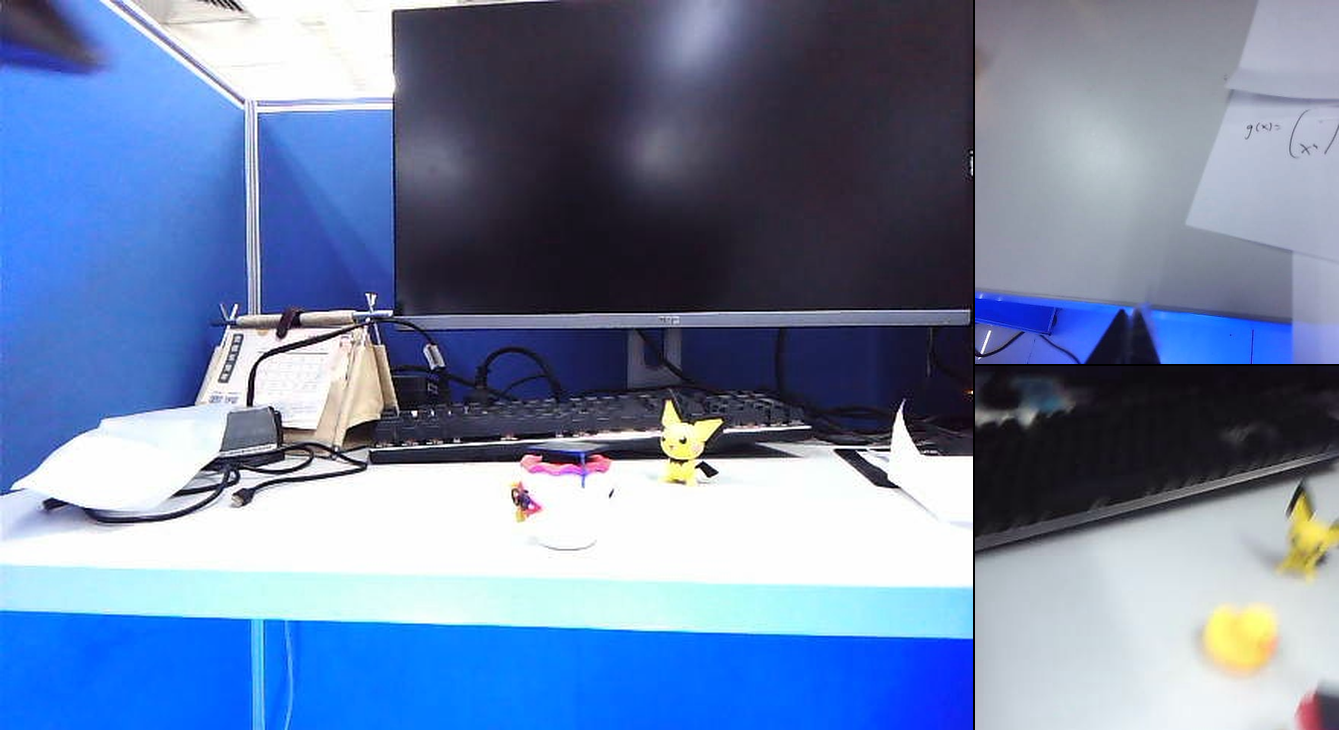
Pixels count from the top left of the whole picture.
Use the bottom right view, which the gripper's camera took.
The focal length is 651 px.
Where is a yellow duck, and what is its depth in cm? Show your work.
Pixel: (1241, 638)
Endpoints: (1201, 639), (1277, 639)
Span in the image = 1277 - 1201 = 76 px
Real span ~ 5.4 cm
Depth = focal length * real span / span in the image = 651 * 5.4 / 76 = 46.3 cm
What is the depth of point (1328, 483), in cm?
65.8
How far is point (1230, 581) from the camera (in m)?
0.519
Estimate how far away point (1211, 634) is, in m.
0.452
